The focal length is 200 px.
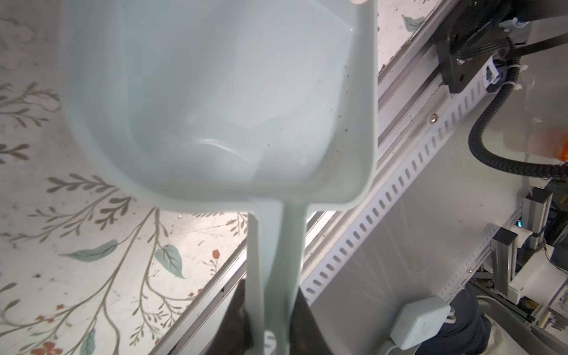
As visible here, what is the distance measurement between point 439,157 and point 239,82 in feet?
0.88

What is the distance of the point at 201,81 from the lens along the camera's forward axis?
9.6 cm

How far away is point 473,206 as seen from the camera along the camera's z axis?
33.6 cm

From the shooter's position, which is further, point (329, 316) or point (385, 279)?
point (385, 279)

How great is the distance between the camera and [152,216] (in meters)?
0.13

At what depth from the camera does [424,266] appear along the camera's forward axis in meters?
0.34

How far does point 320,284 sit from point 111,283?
19.9 cm

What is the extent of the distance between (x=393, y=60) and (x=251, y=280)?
19.7cm

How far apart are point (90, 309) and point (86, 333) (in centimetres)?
2.0

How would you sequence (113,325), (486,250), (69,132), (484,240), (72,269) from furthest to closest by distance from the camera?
(486,250) → (484,240) → (113,325) → (72,269) → (69,132)

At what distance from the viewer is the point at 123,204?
0.12m

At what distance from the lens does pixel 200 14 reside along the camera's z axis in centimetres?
9.1

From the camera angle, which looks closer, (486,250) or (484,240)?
(484,240)

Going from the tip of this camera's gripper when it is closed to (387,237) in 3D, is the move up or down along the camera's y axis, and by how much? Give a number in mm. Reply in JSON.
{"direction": "down", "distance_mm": 24}

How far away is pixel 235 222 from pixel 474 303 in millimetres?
786

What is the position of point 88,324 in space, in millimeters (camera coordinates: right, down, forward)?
(-124, 97, 139)

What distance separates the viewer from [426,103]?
203 millimetres

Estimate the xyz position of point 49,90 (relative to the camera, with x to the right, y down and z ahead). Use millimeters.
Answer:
(-103, -38, 94)

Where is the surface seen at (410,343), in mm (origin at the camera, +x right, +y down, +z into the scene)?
(246, 268, 340)

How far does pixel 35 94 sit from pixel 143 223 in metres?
0.08

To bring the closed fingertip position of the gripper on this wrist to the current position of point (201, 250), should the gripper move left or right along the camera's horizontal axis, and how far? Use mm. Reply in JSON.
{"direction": "left", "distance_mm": 50}

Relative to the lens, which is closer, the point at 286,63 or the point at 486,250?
the point at 286,63

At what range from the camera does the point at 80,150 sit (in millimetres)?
106

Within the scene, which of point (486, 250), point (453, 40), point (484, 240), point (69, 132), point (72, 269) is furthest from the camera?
point (486, 250)

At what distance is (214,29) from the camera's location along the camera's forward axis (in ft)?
0.31

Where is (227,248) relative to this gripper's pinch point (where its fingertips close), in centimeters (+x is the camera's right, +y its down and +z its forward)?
(-3.2, 0.4, 7.0)

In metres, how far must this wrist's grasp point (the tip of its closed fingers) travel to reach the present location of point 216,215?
0.07
